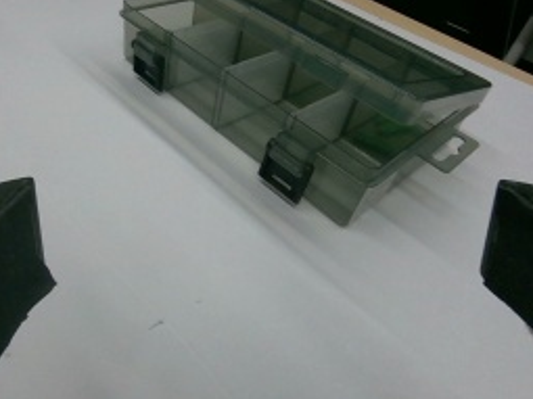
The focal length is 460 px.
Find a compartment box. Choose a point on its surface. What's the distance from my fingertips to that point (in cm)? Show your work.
Where the fingertips would meet: at (258, 192), depth ≈ 11.2 cm
Compartment box: at (335, 101), depth ≈ 24.8 cm
Ahead = object depth - fingertip depth = 24.8 - 11.2 = 13.6 cm
Right of the fingertips ≈ 5.3 cm
Down from the fingertips ≈ -4.2 cm
Total distance = √(ahead² + right² + down²) = √(13.6² + 5.3² + (-4.2)²) = 15.2 cm
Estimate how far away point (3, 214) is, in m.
0.07
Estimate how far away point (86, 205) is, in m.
0.21
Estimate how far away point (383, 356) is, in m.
0.18
